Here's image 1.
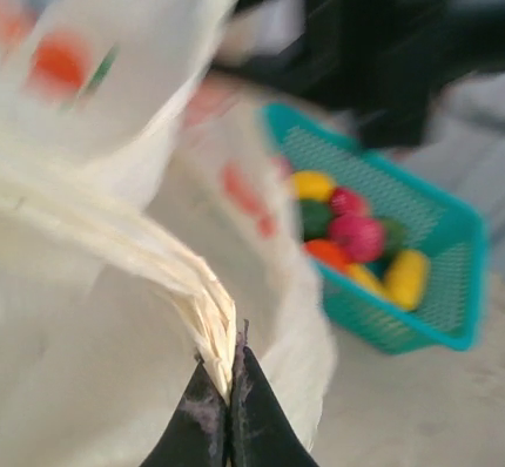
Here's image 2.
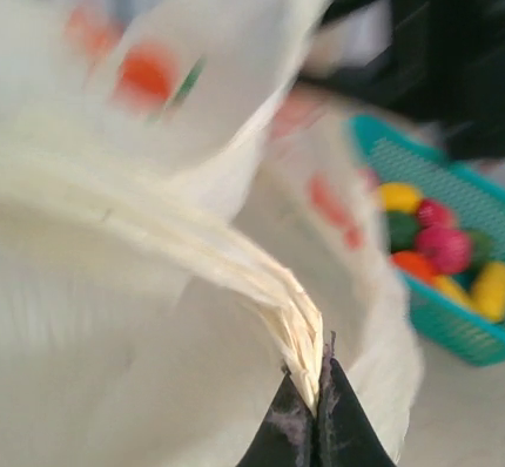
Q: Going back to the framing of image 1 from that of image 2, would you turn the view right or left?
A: Right.
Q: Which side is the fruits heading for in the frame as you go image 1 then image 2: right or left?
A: Right.
